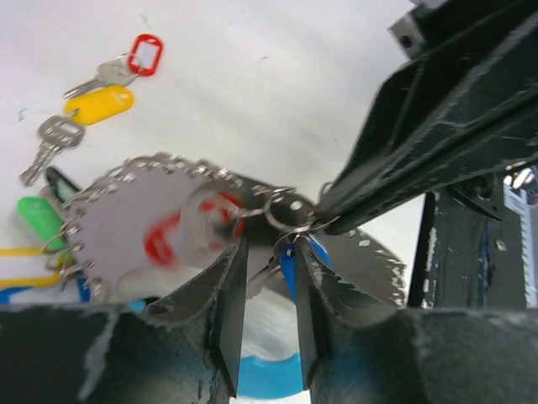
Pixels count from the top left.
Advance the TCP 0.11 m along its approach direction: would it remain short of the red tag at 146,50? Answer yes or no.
yes
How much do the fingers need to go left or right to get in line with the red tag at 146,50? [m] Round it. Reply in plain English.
The side offset from the fingertips to the red tag at 146,50 works out to 0.10 m to the left.
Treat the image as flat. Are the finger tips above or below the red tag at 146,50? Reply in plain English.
In the image, the finger tips are below the red tag at 146,50.
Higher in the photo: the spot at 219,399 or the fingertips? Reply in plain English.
The fingertips are higher in the photo.
